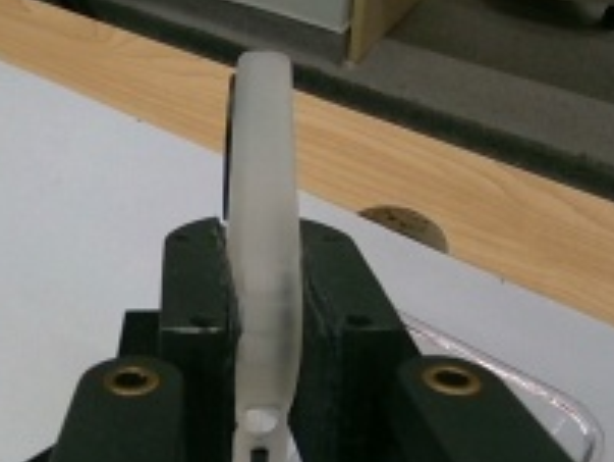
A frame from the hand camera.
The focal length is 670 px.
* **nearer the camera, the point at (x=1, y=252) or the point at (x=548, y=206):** the point at (x=1, y=252)
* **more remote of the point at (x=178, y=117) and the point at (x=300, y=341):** the point at (x=178, y=117)
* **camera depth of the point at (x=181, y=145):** 34.4 cm
